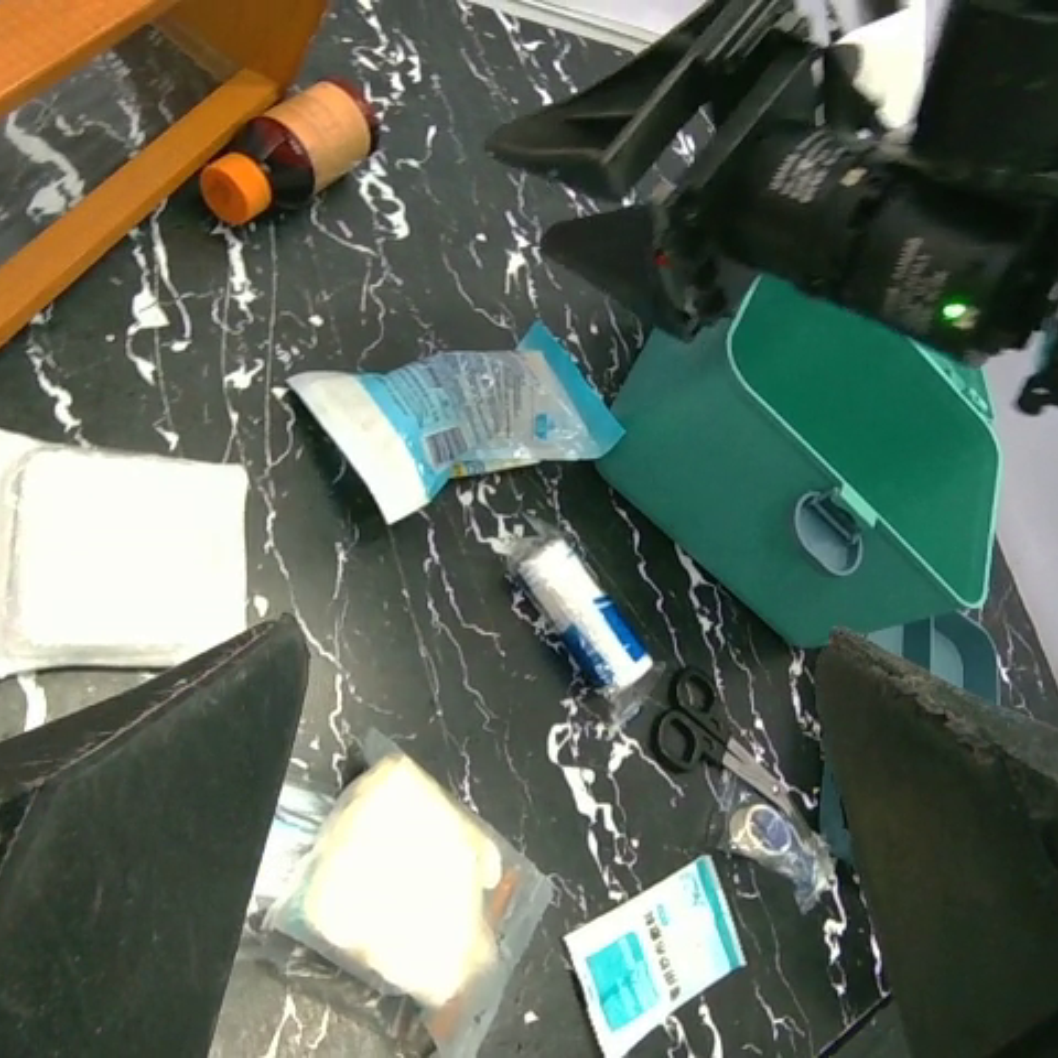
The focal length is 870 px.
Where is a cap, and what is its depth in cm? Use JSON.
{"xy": [236, 188], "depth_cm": 39.7}
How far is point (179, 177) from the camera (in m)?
0.393
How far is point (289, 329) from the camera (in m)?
0.426
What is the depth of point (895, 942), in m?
0.111
